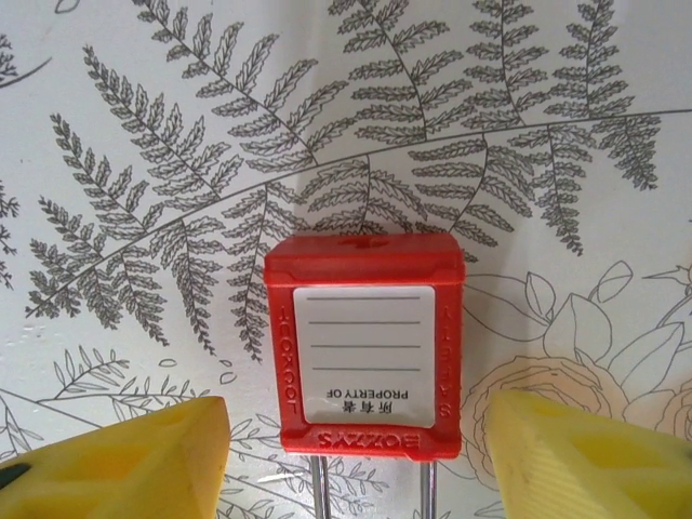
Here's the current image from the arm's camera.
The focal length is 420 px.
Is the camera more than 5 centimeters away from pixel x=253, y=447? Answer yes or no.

yes

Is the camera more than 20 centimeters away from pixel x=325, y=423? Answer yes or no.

no

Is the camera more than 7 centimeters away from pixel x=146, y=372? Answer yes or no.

yes

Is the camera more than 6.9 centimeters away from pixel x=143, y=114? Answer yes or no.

yes

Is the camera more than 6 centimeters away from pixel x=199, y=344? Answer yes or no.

yes

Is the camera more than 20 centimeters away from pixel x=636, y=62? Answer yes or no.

no

